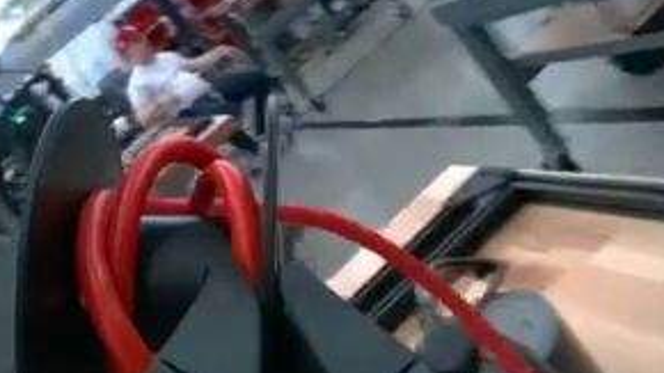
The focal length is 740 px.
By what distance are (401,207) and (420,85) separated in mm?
1262

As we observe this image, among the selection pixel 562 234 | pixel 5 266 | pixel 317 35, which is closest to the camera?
pixel 5 266

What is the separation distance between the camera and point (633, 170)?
2202 millimetres

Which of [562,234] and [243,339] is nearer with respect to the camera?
[243,339]

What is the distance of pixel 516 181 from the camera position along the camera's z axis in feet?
2.420

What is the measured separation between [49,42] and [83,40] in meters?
0.258

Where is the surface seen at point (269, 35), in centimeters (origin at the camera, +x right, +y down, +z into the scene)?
(-44.4, -103.8, 508.8)

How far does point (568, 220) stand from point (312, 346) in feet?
2.033

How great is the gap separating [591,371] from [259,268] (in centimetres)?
38.9

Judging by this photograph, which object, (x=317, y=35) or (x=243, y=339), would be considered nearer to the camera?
(x=243, y=339)

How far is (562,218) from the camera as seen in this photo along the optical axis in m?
0.679

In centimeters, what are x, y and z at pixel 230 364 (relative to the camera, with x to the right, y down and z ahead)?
(-1.0, 1.8, 7.3)

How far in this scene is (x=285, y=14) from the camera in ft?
16.520

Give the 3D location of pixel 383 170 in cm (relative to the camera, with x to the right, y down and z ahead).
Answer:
(21.4, -7.4, 344.6)

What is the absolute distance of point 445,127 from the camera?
11.180 ft

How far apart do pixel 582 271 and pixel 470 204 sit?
6.66 inches

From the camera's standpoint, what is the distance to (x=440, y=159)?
10.366 ft

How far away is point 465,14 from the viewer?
78.99 inches

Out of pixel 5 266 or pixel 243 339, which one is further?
pixel 5 266

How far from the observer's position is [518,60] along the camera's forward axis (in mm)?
2135

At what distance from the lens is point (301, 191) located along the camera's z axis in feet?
13.004

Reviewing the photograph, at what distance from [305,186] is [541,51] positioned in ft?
6.723

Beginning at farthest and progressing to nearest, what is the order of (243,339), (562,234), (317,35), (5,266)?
1. (317,35)
2. (562,234)
3. (5,266)
4. (243,339)
